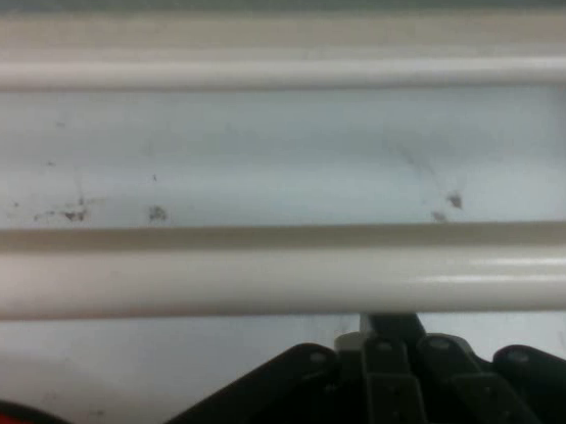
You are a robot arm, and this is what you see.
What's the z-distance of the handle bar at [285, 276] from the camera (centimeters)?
13.6
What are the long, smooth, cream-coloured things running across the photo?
They are horizontal bars or rails.
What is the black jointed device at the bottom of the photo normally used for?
Gripping and holding objects
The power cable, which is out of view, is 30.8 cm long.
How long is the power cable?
30.8 cm
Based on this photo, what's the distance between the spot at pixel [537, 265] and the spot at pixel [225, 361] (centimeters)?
13.1
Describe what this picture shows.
It is a close-up of pale horizontal bars in front of a scuffed whitish surface, with part of a black robotic gripper at the bottom and a bit of red in the lower left corner.
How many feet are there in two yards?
There are six feet in two yards.
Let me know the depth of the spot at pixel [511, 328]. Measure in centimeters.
23.1
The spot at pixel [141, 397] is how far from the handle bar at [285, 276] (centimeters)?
12.0
